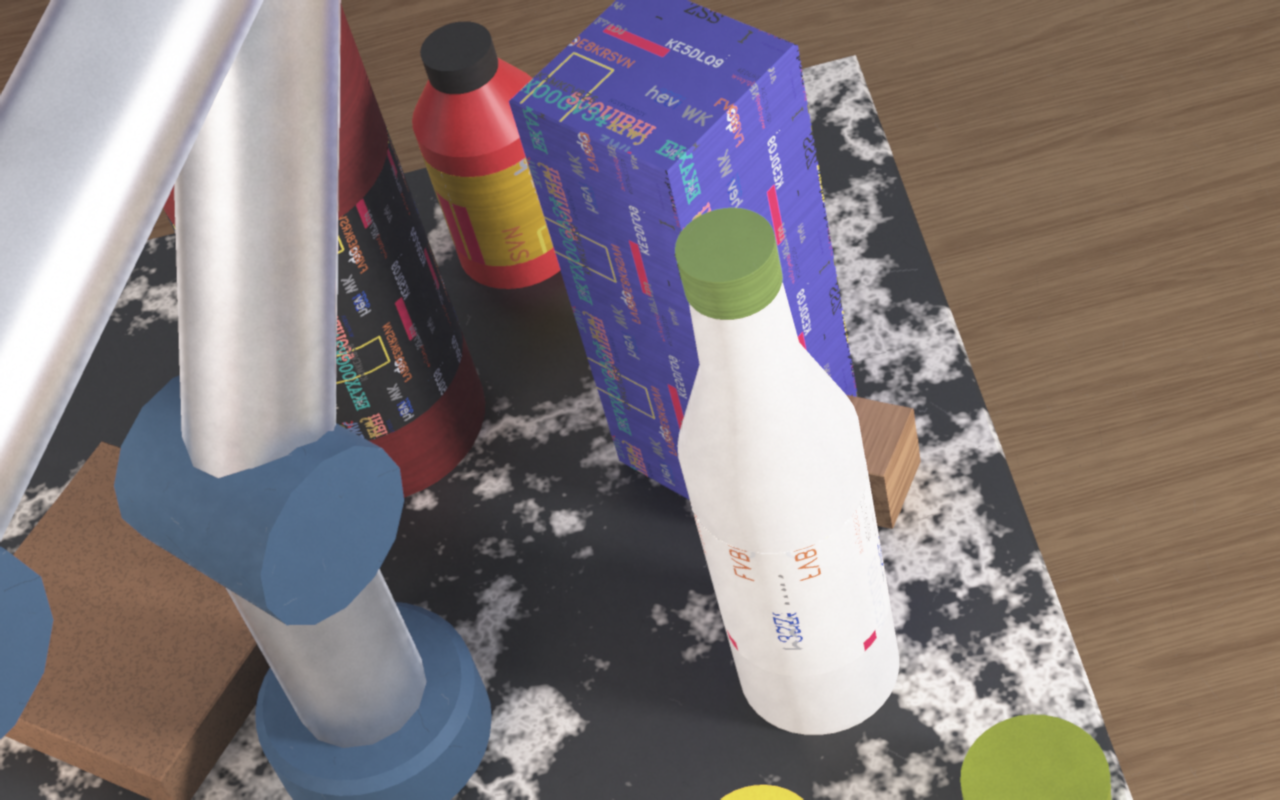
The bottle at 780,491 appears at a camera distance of 71.4 cm.
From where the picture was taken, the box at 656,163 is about 73.4 cm away.
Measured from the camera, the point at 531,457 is 93.0 cm away.
